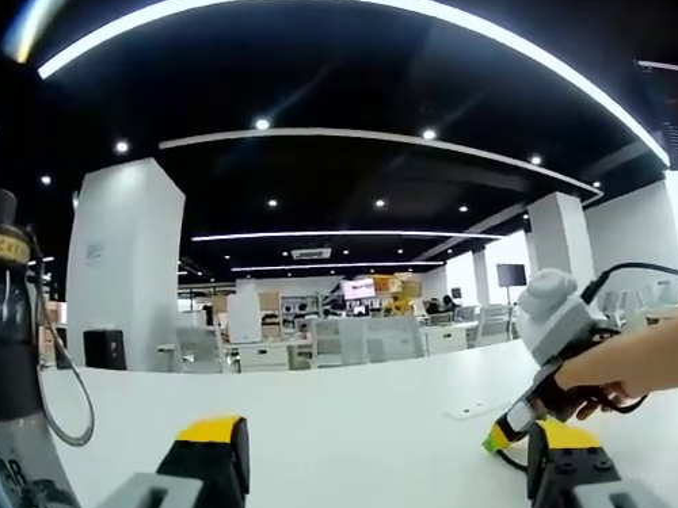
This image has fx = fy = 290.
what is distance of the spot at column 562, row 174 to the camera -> Roughly 3.13 metres.
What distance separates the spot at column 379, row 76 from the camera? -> Looks like 2.17 metres.
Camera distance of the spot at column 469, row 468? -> 0.21 metres, roughly.
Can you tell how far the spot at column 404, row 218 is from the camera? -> 5.08 metres from the camera.
